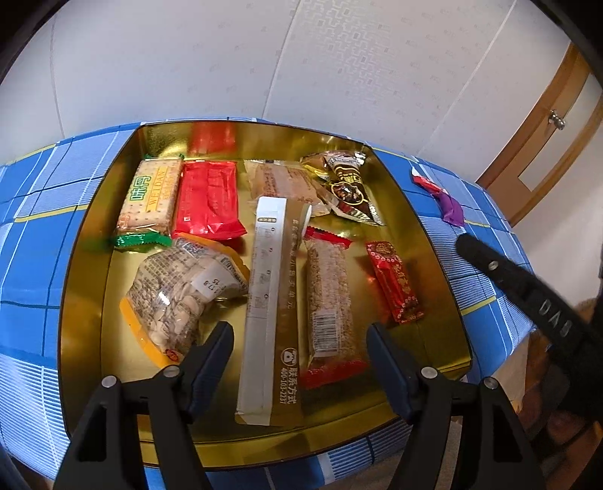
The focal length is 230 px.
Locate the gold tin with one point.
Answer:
(81,264)

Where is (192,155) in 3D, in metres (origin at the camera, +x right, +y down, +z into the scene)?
(-0.124, -0.123, 0.225)

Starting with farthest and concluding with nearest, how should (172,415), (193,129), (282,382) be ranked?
(193,129) → (282,382) → (172,415)

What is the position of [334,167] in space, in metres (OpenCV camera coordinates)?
(0.034, -0.097, 0.222)

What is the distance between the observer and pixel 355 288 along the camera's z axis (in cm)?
20.4

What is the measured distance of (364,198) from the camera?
0.213 metres

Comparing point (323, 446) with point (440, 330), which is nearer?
point (323, 446)

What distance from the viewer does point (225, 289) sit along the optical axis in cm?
14.1

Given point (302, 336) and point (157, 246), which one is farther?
point (157, 246)

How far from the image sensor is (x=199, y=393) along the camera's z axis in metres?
0.065

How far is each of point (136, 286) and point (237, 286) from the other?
6.9cm

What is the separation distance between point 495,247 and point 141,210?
0.590 metres

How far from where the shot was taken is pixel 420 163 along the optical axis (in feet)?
1.393

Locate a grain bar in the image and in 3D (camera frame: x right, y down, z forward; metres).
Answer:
(330, 301), at (0.020, 0.026, 0.152)

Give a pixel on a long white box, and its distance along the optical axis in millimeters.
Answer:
(264, 301), 148 millimeters

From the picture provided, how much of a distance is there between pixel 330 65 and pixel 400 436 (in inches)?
18.98

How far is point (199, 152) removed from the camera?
0.225m

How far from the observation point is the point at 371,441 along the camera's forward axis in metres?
0.131

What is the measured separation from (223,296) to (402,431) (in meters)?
0.177

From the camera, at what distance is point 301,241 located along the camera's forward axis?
176 millimetres
